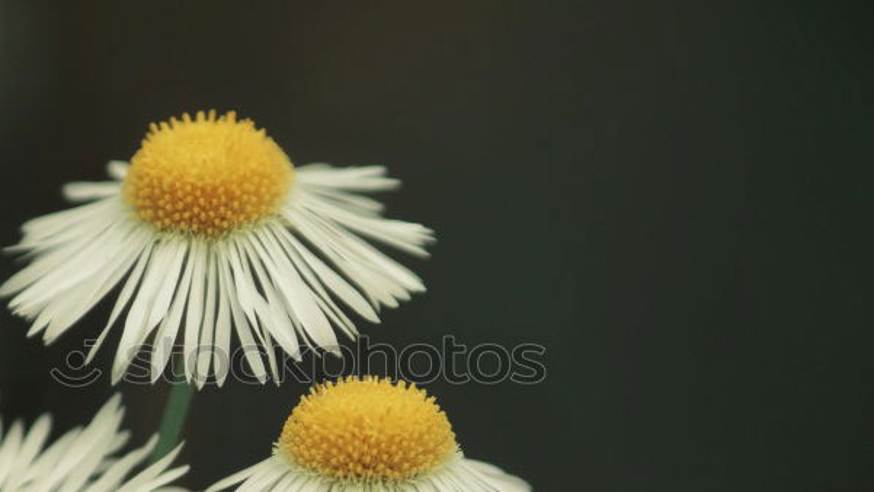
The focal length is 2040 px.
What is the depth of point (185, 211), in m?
0.096
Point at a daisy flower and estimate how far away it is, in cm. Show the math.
Pixel: (215, 252)
Edges: (0, 287), (431, 240)
Size in pixels = √((431 - 0)² + (287 - 240)²) = 434 px
True size ≈ 2.0 cm
Depth = focal length · true size / size in pixels = 2040 · 2.0 / 434 = 9.4 cm
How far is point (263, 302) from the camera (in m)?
0.091
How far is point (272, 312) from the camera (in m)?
0.089
